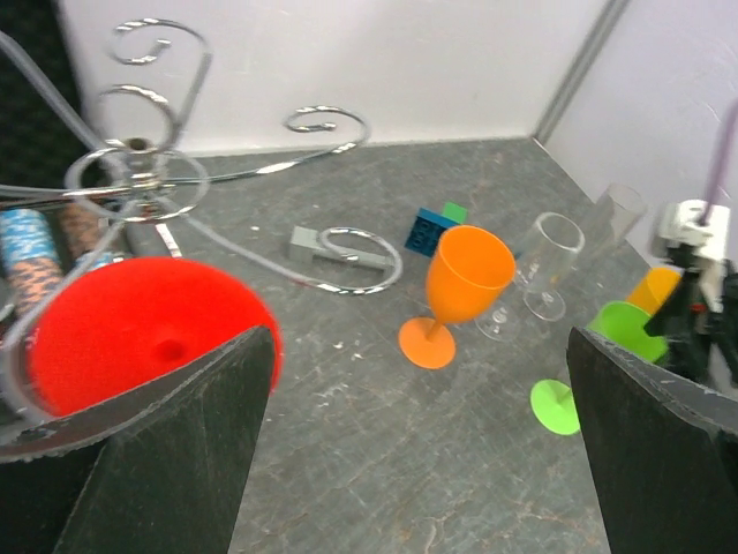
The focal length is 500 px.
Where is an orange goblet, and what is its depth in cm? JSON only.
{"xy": [467, 294], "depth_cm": 49.5}
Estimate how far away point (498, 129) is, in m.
1.016
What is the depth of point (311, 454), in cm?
49.3
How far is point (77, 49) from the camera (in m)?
0.565
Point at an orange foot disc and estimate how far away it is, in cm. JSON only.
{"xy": [430, 352], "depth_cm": 61.4}
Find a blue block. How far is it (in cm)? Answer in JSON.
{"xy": [430, 225], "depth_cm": 68.4}
